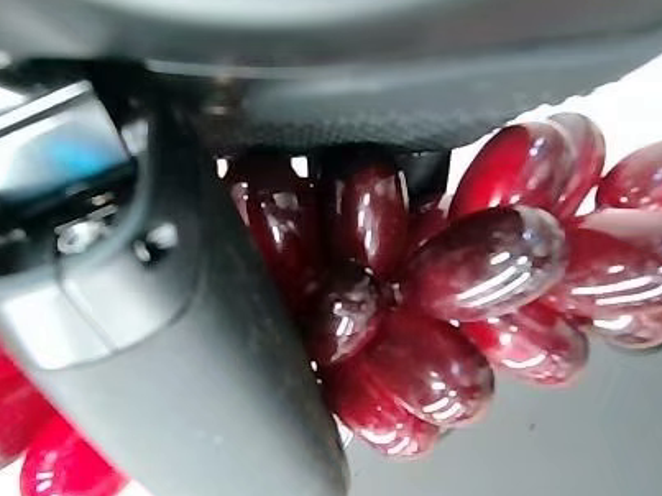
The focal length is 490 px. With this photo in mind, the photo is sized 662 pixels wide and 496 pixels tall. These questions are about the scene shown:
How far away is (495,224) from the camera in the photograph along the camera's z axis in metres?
0.093

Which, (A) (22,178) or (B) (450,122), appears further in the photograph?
(B) (450,122)

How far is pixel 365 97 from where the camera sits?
67mm

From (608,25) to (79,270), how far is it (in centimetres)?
5.9

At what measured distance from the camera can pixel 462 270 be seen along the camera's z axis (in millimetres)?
92

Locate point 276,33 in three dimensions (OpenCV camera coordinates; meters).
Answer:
(-0.006, -0.021, 0.052)

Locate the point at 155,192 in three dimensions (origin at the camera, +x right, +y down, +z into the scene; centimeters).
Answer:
(-1.9, -0.6, 5.2)

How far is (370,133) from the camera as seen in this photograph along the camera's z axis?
8.4 centimetres

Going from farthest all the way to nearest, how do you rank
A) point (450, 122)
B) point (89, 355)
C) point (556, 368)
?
point (556, 368)
point (450, 122)
point (89, 355)

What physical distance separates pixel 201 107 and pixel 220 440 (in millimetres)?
46

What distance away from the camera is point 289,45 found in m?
0.054

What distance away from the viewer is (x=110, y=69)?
0.179 feet

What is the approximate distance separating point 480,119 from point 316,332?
0.045 metres

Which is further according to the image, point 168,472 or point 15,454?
point 15,454

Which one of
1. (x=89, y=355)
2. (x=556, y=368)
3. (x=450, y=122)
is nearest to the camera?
(x=89, y=355)

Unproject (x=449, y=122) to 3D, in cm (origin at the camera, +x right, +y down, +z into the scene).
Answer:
(1.8, -1.9, 8.1)

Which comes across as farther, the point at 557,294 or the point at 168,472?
the point at 557,294

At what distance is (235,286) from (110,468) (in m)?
0.058

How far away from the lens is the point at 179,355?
0.055m

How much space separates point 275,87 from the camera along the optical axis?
0.063m

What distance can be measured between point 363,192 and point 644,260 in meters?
0.054

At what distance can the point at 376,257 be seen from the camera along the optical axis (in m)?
0.097
